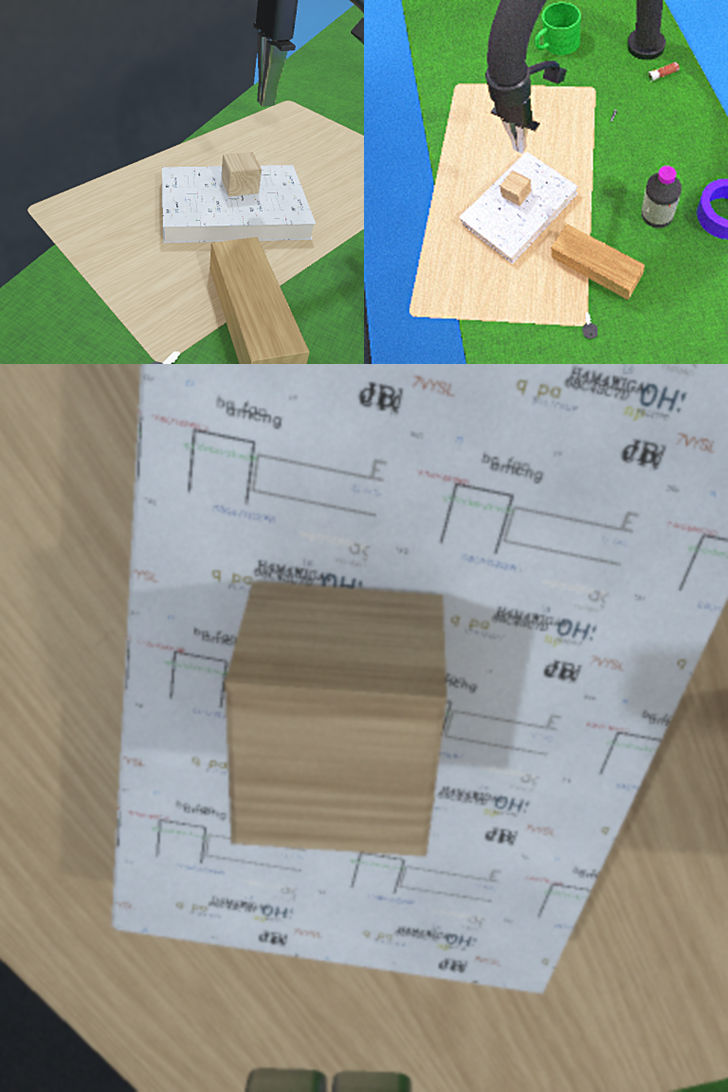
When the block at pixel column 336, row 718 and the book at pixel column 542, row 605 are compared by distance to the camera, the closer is the block.
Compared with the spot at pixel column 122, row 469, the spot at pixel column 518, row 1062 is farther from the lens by fourteen centimetres.
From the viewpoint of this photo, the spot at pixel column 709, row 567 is twenty-two centimetres away.
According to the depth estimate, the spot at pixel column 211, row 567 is twenty-three centimetres from the camera.
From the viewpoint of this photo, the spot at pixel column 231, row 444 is twenty-one centimetres away.
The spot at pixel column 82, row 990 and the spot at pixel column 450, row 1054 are fourteen centimetres apart.
